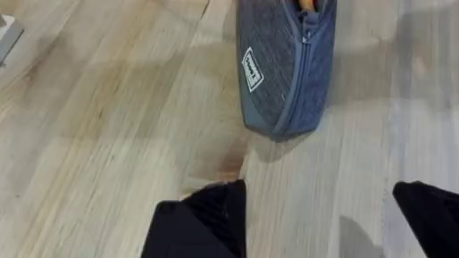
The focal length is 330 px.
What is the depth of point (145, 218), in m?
0.28
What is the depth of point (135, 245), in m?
0.27
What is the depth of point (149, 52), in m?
0.35
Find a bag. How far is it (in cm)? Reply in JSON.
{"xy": [283, 66], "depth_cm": 26.7}
